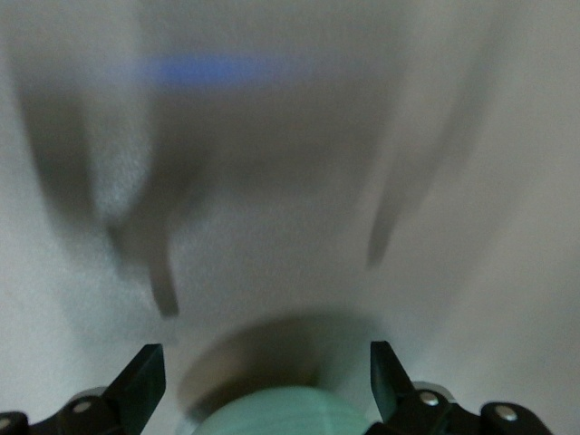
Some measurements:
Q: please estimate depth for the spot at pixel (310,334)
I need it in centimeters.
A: ~18.5 cm
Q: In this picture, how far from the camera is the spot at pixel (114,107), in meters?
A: ~0.104 m
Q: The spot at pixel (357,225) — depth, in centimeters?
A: ~15.1 cm
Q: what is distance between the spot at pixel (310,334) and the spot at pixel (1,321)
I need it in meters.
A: ~0.135 m
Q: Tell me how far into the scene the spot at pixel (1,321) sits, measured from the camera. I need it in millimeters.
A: ~137 mm
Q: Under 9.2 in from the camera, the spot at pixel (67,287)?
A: yes
